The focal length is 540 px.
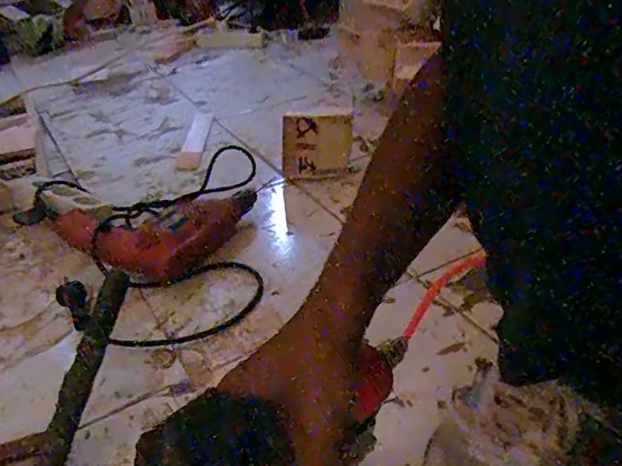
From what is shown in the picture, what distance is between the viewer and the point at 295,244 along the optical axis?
0.720 m

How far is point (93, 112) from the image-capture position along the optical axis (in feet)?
3.378

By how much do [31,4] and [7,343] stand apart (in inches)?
36.88

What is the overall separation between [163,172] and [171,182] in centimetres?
3.6

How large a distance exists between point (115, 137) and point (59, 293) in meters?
0.447

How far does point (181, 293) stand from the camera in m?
0.625

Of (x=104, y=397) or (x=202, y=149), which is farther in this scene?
(x=202, y=149)

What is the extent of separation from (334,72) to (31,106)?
61.3 centimetres

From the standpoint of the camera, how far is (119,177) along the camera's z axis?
84.1cm

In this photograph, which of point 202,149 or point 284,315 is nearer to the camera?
point 284,315

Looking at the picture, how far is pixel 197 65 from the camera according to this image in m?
1.272

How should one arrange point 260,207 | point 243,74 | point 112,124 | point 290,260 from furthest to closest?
point 243,74 > point 112,124 > point 260,207 > point 290,260

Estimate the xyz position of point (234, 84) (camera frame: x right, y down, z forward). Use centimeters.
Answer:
(-17.4, -33.4, 120.6)

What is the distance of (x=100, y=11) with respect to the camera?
4.627 ft

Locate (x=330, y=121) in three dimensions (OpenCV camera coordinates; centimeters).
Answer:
(2.7, -16.8, 82.1)

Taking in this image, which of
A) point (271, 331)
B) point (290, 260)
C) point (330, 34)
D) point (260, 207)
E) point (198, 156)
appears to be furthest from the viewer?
point (330, 34)

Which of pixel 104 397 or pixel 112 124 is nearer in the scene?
pixel 104 397

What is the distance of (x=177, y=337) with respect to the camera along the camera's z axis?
57.7 cm

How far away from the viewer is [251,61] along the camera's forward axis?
52.21 inches

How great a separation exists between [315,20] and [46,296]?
1090 mm

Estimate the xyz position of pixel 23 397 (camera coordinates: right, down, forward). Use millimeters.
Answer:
(-292, 167, 517)

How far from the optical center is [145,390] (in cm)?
51.8

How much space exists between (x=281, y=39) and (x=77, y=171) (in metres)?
0.741
